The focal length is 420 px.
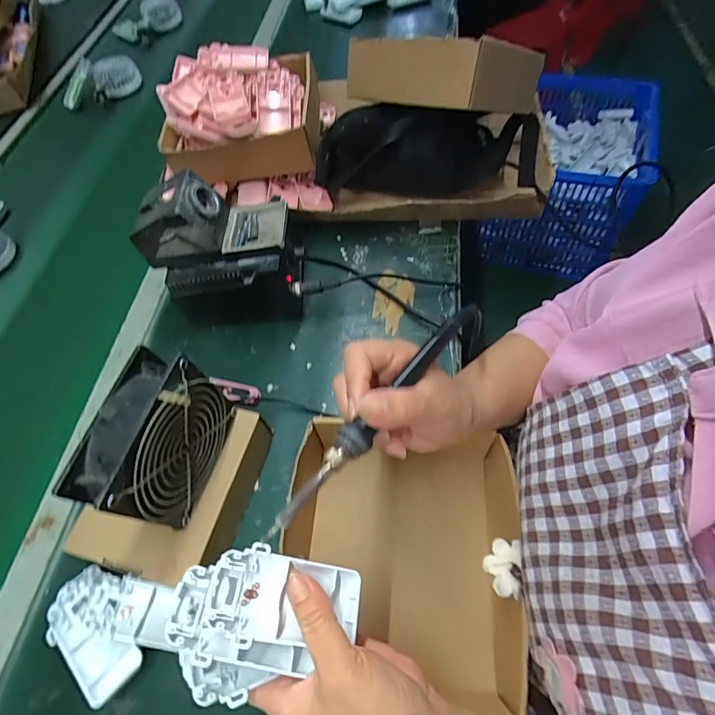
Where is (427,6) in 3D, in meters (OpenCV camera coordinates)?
(0.153, -0.770, 0.921)

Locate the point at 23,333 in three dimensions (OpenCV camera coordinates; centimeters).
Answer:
(-50.0, -3.6, 62.9)

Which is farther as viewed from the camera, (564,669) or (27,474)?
(27,474)

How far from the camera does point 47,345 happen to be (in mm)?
652

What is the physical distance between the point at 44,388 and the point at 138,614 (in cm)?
47.3

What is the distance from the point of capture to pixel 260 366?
1.656 ft

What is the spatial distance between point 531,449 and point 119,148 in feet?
3.606

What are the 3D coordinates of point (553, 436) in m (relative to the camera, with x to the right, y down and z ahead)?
(0.139, 0.056, 0.297)

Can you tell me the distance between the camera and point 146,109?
3.173 feet

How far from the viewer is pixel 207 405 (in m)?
0.365

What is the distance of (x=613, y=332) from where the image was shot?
273 mm

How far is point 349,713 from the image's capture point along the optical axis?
0.746 ft

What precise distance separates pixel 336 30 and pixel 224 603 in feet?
4.093

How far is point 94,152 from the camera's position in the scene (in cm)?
93.9

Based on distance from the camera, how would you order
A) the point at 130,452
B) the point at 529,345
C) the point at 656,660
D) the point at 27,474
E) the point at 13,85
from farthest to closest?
the point at 13,85 → the point at 27,474 → the point at 529,345 → the point at 130,452 → the point at 656,660

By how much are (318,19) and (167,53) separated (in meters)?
0.392

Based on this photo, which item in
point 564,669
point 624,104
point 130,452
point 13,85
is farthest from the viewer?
point 624,104

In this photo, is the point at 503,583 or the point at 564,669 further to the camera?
the point at 503,583

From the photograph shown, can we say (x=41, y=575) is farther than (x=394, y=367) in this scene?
Yes

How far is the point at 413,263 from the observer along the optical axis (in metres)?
0.564

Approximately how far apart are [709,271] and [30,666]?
1.949 feet

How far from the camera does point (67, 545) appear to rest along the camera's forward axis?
37.2 cm

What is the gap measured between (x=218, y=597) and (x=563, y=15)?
1.786 metres
